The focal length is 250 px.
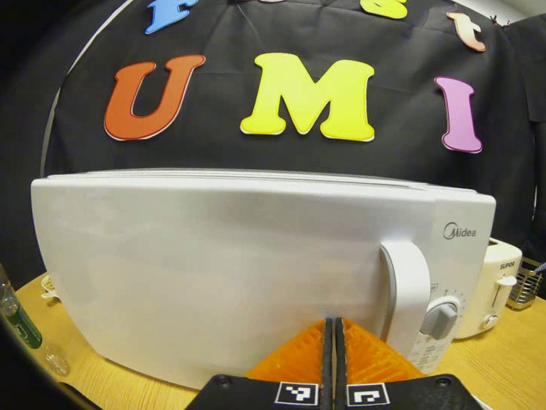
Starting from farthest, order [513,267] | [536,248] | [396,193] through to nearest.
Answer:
[536,248] → [513,267] → [396,193]

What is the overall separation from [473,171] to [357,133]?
373 mm

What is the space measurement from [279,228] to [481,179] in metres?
0.715

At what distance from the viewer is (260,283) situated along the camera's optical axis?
5.08 inches

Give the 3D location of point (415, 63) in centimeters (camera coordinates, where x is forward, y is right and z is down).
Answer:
(52.3, 38.6, -50.4)

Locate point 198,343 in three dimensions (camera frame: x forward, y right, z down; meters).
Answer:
(0.141, -0.061, 0.107)

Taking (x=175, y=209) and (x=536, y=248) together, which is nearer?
(x=175, y=209)

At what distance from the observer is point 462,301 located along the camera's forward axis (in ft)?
0.445

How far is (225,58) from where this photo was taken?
21.90 inches

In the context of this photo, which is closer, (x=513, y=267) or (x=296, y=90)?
(x=513, y=267)

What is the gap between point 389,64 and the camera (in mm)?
538

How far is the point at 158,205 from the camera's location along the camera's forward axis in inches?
4.97

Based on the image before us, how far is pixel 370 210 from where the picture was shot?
12.1cm

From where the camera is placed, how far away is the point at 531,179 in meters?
0.476

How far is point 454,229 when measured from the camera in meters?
0.125

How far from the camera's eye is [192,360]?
0.145 m

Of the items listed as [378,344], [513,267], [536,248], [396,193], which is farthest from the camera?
[536,248]

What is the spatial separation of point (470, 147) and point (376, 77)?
361 millimetres

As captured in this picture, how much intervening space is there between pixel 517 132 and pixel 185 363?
1.050m

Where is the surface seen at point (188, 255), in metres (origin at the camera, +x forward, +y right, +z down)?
(0.129, -0.049, 0.031)

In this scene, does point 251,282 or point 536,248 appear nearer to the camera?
point 251,282

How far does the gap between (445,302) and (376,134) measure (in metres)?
0.528

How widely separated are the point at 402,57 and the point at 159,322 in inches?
33.26
